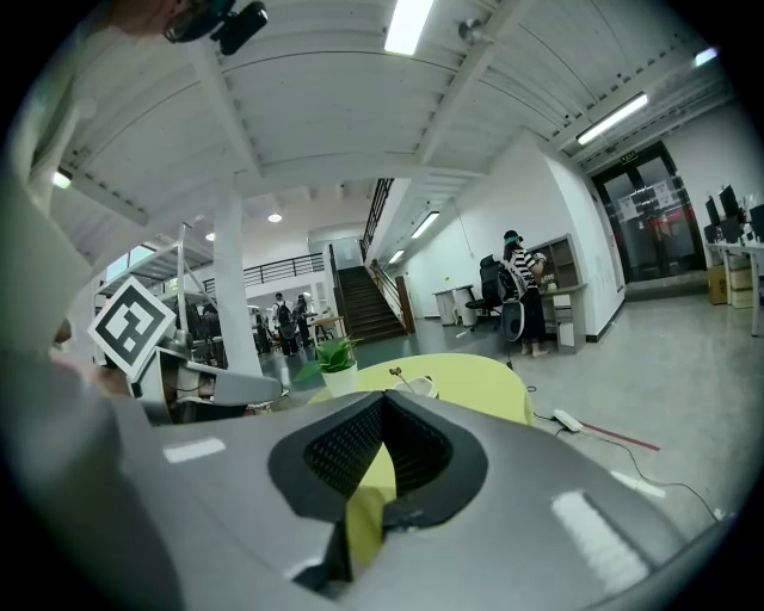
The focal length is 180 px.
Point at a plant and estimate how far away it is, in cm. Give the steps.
Position in the image: (332, 355)
Edge pixels: (322, 343), (329, 372)
Size in pixels = √((329 - 322)² + (372 - 343)²) = 30 px
True size ≈ 8.8 cm
Distance = focal length × true size / size in pixels = 180 × 8.8 / 30 = 52.8 cm
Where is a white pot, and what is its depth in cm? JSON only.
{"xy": [343, 382], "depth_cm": 49.2}
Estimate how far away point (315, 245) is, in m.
6.944
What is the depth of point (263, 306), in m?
6.454
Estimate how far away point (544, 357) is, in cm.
162.8
